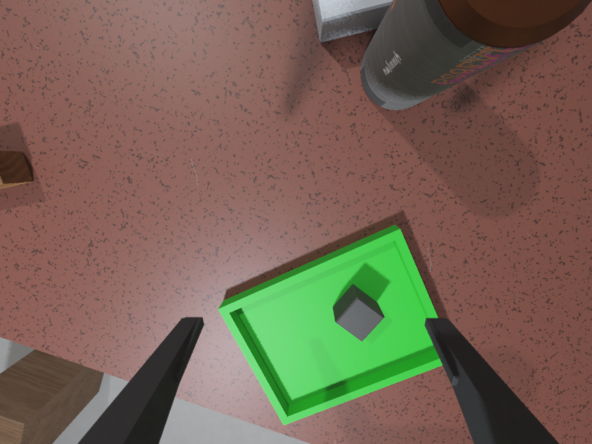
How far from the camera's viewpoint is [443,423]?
27.5 centimetres

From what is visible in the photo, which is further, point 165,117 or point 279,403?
point 279,403

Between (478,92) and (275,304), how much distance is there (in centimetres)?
22.1

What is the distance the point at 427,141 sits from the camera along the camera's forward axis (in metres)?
0.227

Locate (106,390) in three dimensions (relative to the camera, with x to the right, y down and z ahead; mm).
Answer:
(-790, 701, 1277)

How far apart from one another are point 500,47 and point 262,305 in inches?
8.71

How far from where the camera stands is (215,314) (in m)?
0.261

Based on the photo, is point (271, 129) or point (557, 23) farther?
point (271, 129)

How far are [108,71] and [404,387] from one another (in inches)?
13.74

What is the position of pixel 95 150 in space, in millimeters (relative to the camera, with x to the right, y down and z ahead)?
(-155, -55, 237)

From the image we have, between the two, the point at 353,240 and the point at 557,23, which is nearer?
the point at 557,23

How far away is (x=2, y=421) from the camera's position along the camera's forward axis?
840 millimetres

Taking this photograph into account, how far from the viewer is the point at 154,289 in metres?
0.258

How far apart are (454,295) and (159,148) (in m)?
0.262

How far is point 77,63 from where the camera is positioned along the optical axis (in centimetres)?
22.5

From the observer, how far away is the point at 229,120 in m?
0.229

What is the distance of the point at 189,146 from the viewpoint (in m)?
0.234
